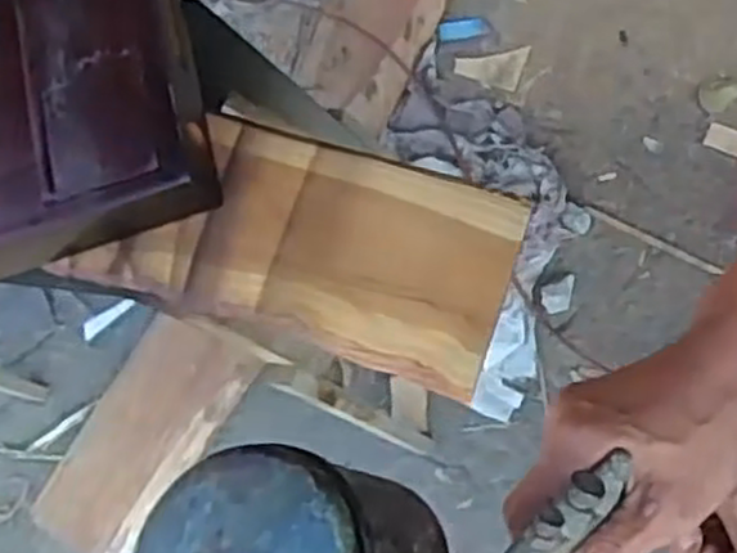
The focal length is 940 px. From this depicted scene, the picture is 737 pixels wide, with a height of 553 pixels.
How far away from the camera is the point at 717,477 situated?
378 mm

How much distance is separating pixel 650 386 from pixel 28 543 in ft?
4.489

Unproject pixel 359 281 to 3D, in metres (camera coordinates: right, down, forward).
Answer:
(-0.004, 0.003, 0.712)

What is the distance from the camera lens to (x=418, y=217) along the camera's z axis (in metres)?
0.711

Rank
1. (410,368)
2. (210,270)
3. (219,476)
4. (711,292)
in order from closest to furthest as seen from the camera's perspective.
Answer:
1. (219,476)
2. (711,292)
3. (410,368)
4. (210,270)

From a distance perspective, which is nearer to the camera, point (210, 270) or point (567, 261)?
point (210, 270)

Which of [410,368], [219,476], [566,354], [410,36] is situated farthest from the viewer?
[410,36]

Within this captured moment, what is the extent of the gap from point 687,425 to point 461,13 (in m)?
1.297

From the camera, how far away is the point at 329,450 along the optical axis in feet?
4.925

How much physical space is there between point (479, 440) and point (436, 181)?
786mm

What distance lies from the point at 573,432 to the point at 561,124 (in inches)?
46.10

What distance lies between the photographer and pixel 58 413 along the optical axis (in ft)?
5.285

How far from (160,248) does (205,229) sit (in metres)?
0.036

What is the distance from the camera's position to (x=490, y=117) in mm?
1526

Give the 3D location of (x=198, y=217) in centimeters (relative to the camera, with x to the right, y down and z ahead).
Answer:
(-12.5, -4.6, 76.2)

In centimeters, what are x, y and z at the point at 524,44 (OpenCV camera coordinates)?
(26.0, -39.0, 154.1)

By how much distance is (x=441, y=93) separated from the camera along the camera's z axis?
1.556 metres

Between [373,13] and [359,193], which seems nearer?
[359,193]

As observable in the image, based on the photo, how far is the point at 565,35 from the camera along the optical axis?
5.005 feet

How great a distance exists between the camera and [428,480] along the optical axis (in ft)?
4.639

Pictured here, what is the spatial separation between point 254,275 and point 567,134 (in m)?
0.881

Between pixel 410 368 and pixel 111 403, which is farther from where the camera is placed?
pixel 111 403

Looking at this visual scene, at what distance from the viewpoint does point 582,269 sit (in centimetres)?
143.3
